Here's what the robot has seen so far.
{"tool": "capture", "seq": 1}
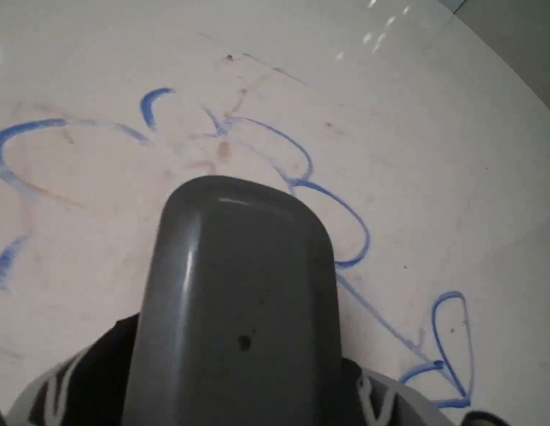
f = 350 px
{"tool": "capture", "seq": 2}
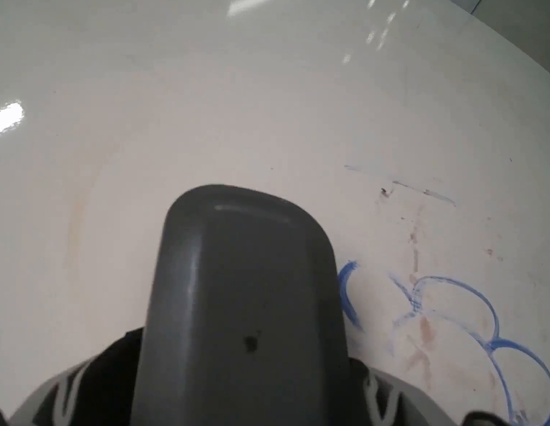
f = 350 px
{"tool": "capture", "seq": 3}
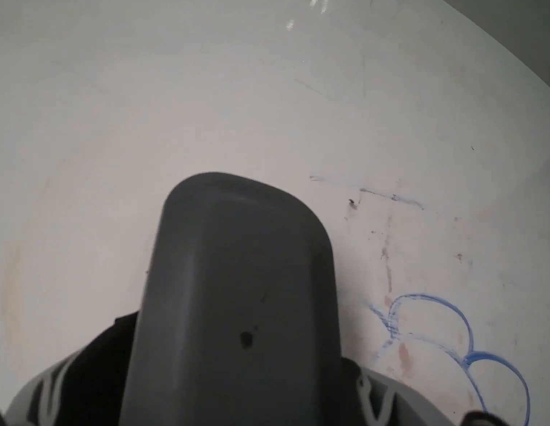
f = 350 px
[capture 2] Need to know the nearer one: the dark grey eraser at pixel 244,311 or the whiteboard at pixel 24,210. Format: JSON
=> {"answer": "dark grey eraser"}
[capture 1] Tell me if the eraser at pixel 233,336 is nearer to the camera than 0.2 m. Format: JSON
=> {"answer": true}
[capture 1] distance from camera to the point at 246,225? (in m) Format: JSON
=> {"answer_m": 0.108}
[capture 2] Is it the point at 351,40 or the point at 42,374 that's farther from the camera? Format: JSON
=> {"answer": "point at 351,40"}
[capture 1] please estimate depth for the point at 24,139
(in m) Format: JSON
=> {"answer_m": 0.120}
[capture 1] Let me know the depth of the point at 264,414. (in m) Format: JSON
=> {"answer_m": 0.077}
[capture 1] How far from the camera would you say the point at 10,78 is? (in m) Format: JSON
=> {"answer_m": 0.131}
